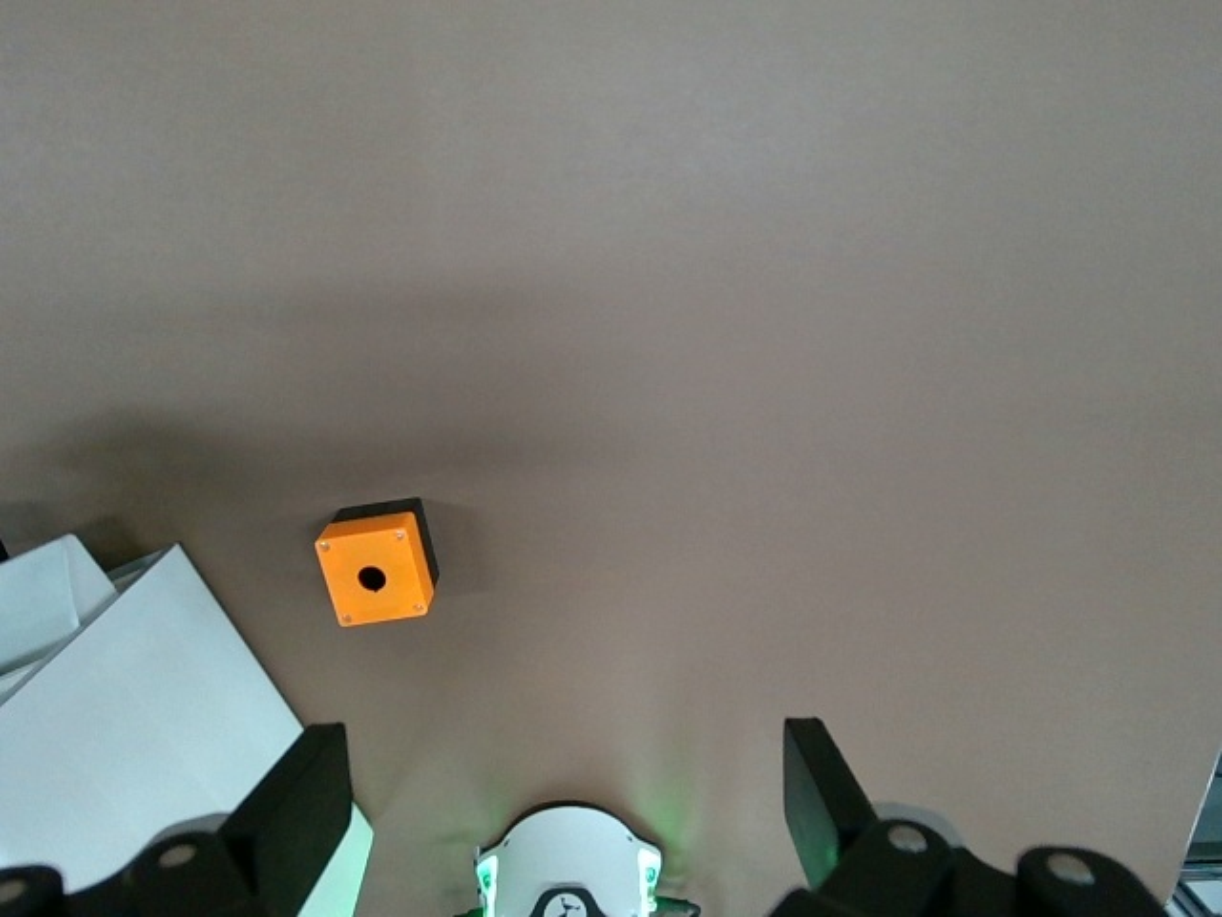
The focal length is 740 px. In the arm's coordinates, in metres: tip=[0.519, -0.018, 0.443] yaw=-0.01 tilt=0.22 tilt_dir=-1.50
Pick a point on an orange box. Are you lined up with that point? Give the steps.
Orange box: at (375, 549)
Where the gripper would land: (585, 353)
Gap right in the picture ~ -0.165 m
Gap up in the picture ~ -0.138 m
Picture right, in the arm's axes = (cos(yaw), sin(yaw)) = (cos(-0.01), sin(-0.01)) = (1.000, -0.010)
Picture up, in the arm's axes = (-sin(yaw), cos(yaw)) = (0.010, 1.000)
Move = gap right * picture right + gap up * picture up = -0.165 * (1.000, -0.010) + (-0.138) * (0.010, 1.000) = (-0.166, -0.136) m
New position = tip + move = (0.519, -0.018) + (-0.166, -0.136) = (0.353, -0.154) m
Distance to move = sqrt((-0.166)**2 + (-0.136)**2) = 0.215 m
Lined up (within 0.02 m)? 0.215 >= 0.02, so no
